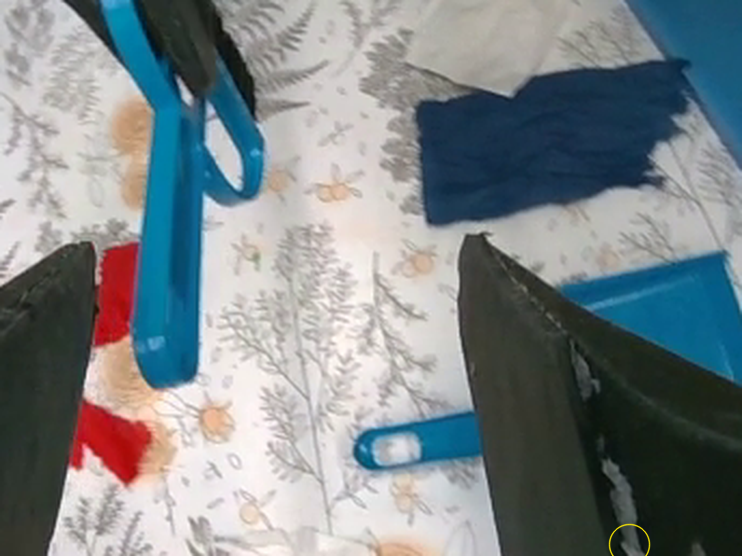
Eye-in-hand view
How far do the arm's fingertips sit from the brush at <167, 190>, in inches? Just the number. 2.2
